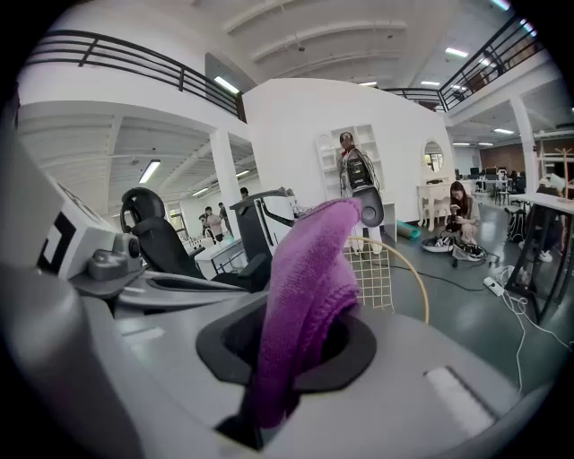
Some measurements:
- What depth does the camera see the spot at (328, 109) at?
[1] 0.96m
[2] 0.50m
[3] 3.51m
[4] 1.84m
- [4] 1.84m
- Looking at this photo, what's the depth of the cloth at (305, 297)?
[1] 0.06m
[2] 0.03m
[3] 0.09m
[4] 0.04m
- [1] 0.06m
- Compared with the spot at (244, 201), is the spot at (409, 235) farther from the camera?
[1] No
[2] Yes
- [2] Yes
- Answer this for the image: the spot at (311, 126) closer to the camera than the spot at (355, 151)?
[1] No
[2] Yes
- [1] No
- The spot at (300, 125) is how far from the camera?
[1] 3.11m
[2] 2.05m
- [2] 2.05m
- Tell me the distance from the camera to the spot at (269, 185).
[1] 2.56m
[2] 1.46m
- [1] 2.56m
